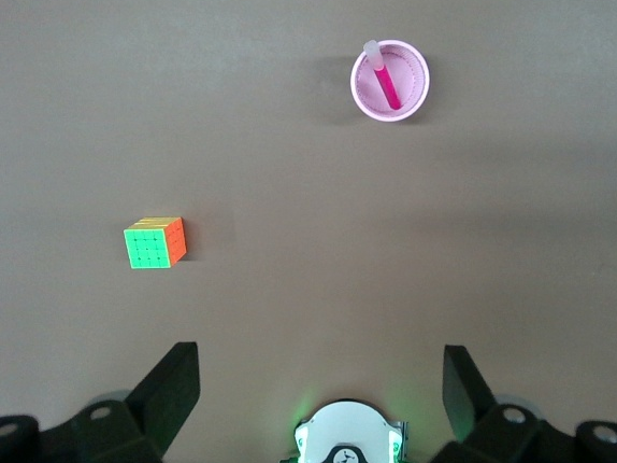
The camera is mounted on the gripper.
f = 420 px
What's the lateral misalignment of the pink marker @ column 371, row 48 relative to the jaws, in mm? It comes to 37 millimetres right.
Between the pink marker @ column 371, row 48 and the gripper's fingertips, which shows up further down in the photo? In the photo, the gripper's fingertips appear further down.
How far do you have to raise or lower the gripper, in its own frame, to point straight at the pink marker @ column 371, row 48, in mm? It's 214 millimetres up.
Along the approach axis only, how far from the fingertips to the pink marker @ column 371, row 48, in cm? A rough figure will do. Approx. 31 centimetres.
